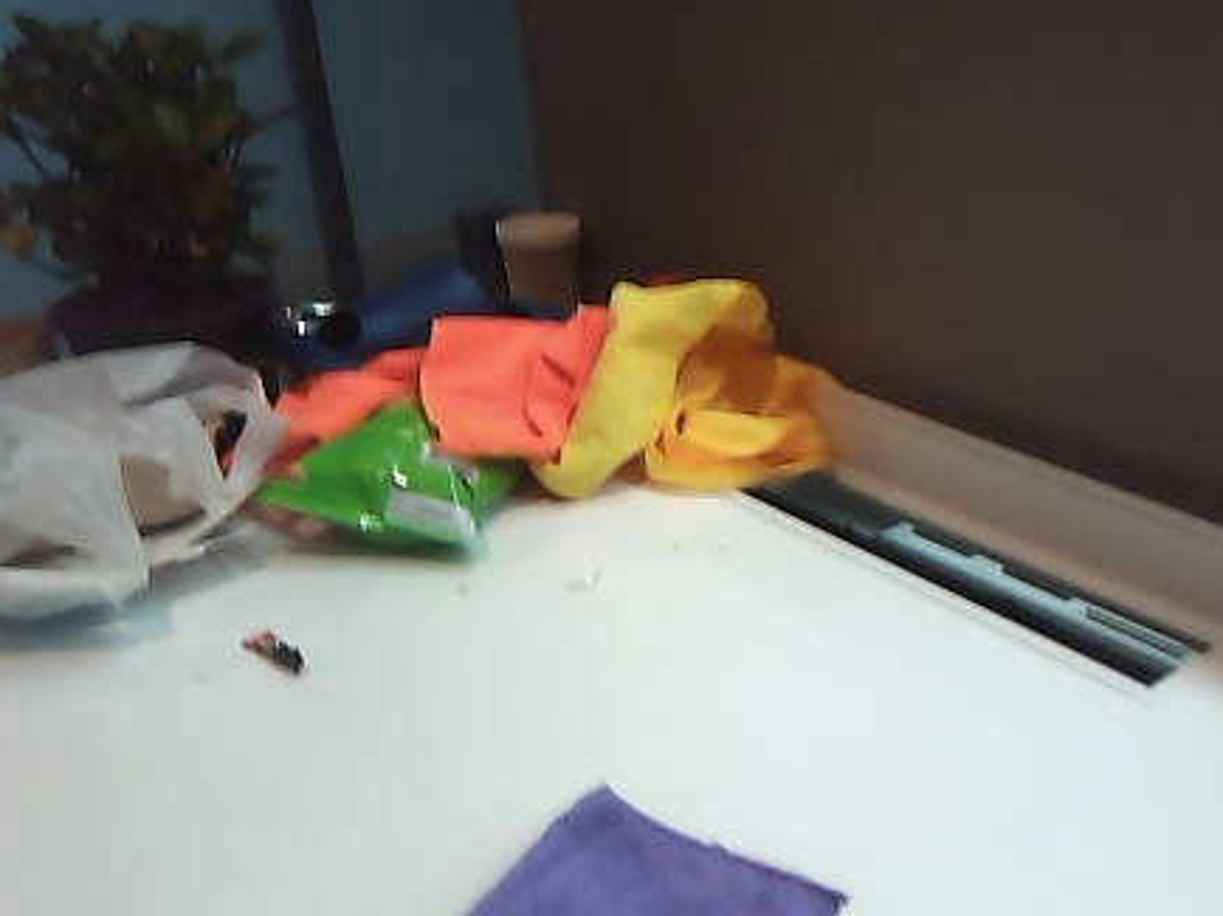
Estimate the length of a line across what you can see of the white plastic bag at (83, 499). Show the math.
Actual size ≈ 14.8 cm
Opposite edges: (60, 361), (101, 606)
Apparent size = √((101 - 60)² + (606 - 361)²) = 248 px
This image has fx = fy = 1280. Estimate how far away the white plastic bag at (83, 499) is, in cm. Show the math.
Distance from the camera = focal length × actual size / apparent size = 1280 × 14.8 / 248 = 76.4 cm
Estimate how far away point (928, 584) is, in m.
0.789
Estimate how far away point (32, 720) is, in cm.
66.8
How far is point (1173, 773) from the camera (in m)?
0.629
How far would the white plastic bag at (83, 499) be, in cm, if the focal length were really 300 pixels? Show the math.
Distance from the camera = focal length × actual size / apparent size = 300 × 14.8 / 248 = 17.9 cm
